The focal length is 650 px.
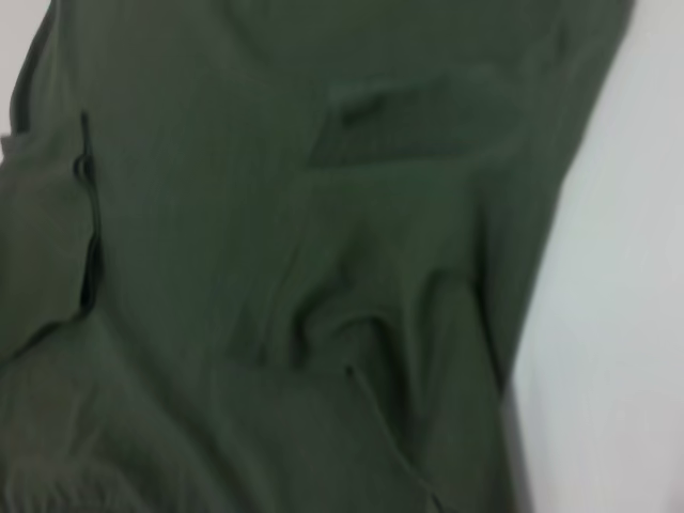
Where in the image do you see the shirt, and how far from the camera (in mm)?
(279, 268), 348 mm

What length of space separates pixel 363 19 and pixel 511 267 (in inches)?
6.90

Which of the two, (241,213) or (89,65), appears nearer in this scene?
(241,213)

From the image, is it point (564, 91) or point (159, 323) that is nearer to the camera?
point (564, 91)

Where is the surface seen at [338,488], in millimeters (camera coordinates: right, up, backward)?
(-5, -104, -293)

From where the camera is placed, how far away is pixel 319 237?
338 millimetres

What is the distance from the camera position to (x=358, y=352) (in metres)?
0.296

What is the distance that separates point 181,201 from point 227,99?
0.232 feet

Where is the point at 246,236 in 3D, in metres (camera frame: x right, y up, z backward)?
(-0.059, 0.012, -0.369)

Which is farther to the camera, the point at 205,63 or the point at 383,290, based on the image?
the point at 205,63

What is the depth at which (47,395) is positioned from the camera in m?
0.440

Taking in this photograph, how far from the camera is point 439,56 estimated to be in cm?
32.8

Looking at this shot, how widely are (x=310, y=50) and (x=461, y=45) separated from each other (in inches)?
3.88

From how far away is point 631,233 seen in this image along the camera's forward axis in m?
0.257

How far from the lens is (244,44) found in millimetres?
415

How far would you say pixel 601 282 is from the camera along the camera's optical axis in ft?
0.847

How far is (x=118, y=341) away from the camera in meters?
0.415

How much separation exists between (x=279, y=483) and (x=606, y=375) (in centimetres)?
15.9
